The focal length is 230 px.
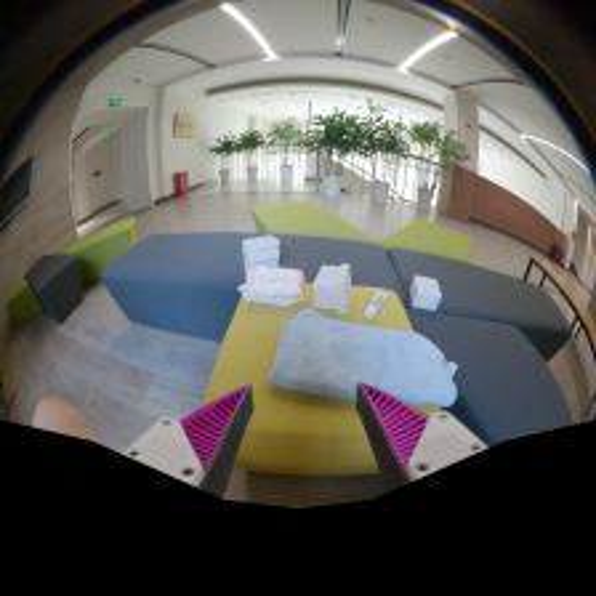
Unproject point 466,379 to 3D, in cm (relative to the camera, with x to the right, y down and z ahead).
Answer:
(38.7, 18.8, 40.3)

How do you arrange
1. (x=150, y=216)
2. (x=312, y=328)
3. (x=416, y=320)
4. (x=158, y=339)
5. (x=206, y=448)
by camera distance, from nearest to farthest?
(x=206, y=448)
(x=312, y=328)
(x=416, y=320)
(x=158, y=339)
(x=150, y=216)

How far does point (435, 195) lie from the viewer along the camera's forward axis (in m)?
3.81

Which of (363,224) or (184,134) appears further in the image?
(184,134)

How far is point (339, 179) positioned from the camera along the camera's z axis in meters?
3.58

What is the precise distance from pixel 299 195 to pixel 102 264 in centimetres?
345.2

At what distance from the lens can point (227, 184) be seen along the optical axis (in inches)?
212.36

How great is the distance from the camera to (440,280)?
75.3 centimetres

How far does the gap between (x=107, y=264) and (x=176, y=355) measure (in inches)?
51.10

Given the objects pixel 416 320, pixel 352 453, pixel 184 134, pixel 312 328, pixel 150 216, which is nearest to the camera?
pixel 352 453

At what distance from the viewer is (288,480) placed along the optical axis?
0.31 meters

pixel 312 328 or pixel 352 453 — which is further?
pixel 312 328

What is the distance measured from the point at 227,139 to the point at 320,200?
3690 mm

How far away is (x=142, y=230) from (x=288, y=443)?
351.3 centimetres

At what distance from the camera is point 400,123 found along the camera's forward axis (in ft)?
9.16

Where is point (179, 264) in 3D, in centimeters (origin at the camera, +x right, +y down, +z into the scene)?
(-47.2, -13.0, 83.5)

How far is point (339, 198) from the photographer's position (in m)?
3.86

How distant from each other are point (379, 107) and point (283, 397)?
4.42 m

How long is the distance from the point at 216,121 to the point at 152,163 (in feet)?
8.47

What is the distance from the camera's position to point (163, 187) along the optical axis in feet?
13.32

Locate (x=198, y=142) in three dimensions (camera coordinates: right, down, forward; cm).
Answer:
(-257.7, -398.4, 456.4)

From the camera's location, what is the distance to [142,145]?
3.14 m
